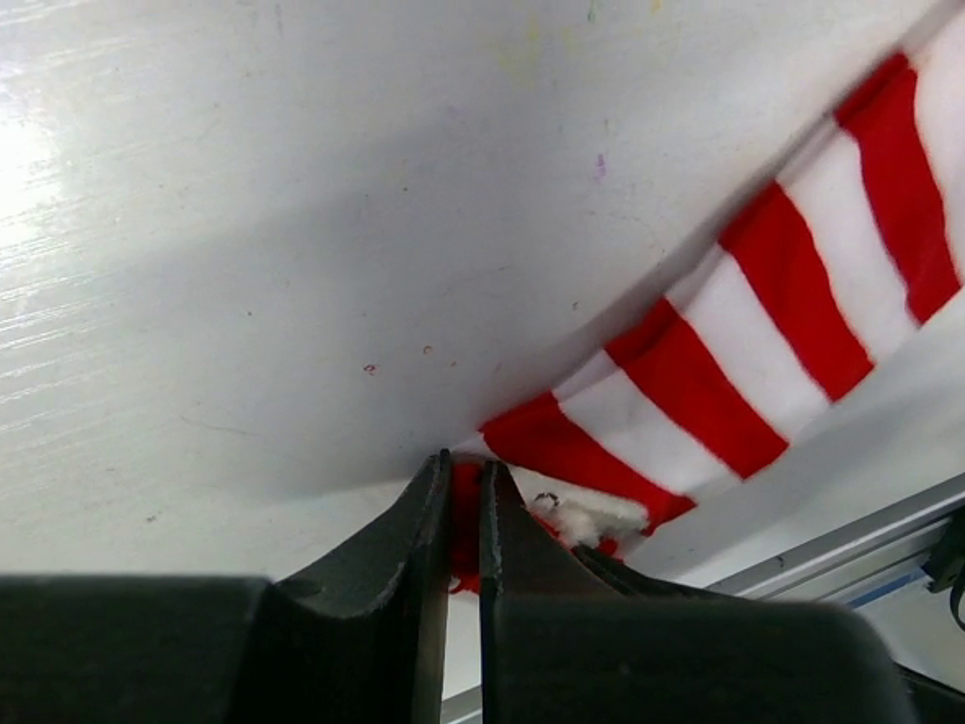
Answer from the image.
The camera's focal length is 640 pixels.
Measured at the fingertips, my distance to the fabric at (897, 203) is 117 mm.
